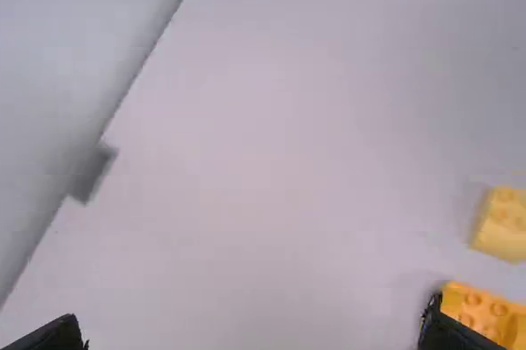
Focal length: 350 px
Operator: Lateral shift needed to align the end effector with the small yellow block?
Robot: 17.9 cm right.
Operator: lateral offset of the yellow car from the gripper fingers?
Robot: 15.5 cm right.
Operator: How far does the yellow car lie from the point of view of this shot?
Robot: Around 23.0 cm.
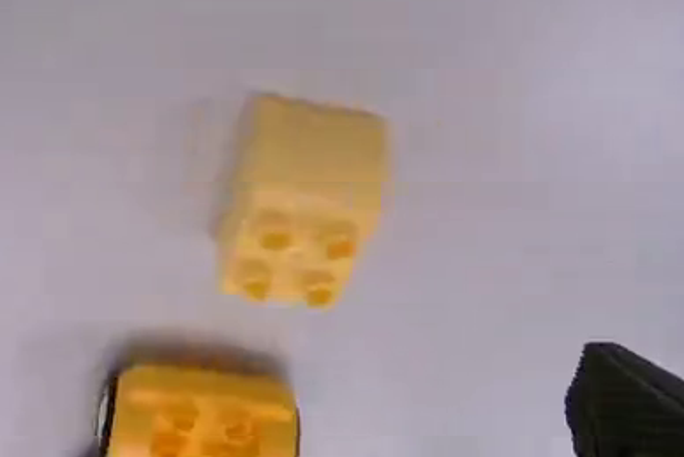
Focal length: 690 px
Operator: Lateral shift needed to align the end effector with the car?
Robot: 1.4 cm left.
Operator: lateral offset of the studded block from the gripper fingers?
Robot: 1.3 cm right.
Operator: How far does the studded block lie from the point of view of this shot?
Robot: Around 15.7 cm.
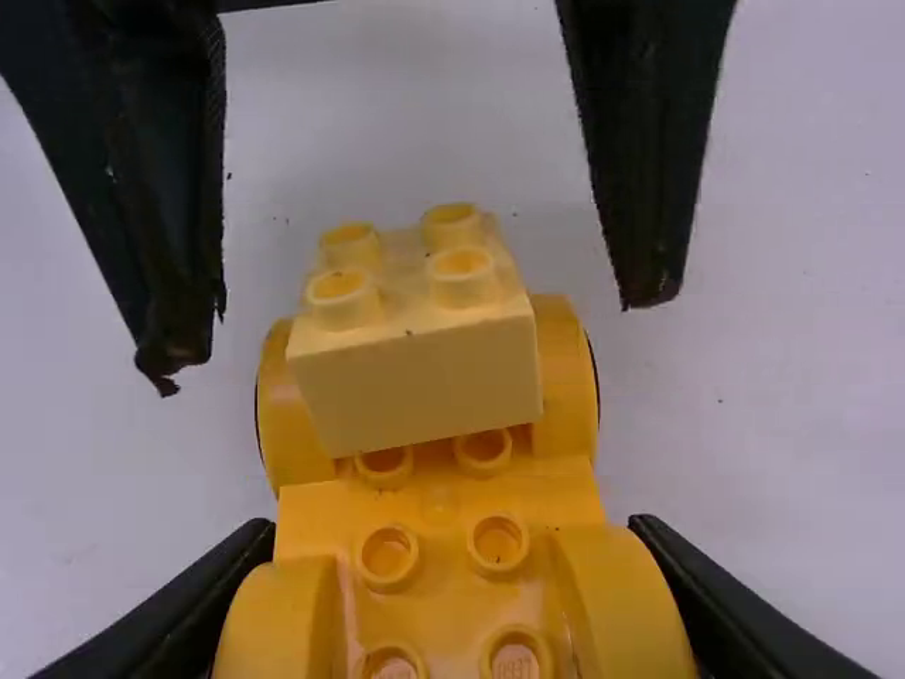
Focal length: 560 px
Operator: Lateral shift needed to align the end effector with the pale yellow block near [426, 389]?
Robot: 0.5 cm left.
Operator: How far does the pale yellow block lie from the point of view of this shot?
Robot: Around 8.0 cm.
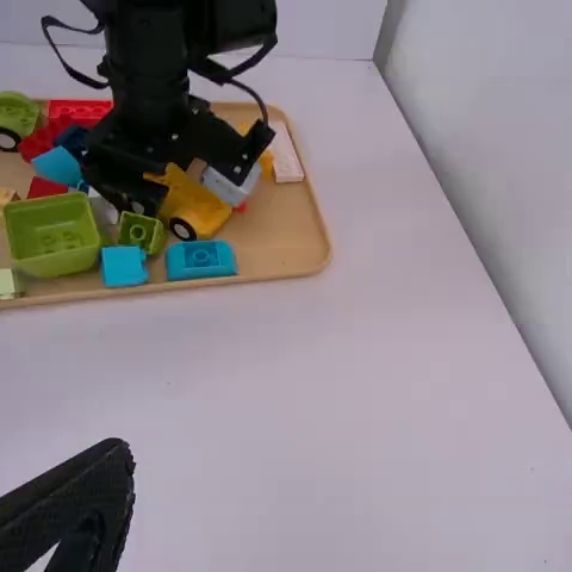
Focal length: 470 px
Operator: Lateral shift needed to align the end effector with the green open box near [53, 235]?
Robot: 26.8 cm left.
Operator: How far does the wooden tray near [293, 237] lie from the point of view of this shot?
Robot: Around 49.6 cm.
